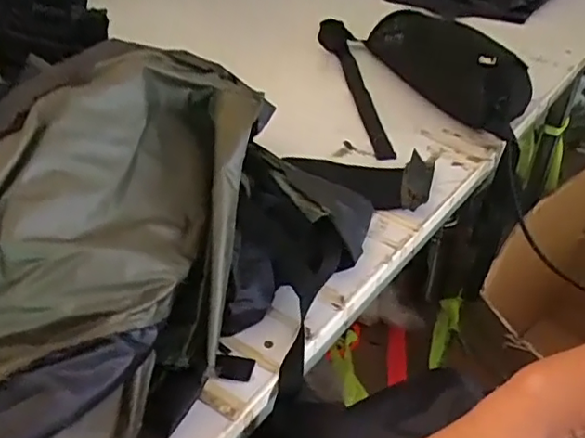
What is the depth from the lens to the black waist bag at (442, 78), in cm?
83.1
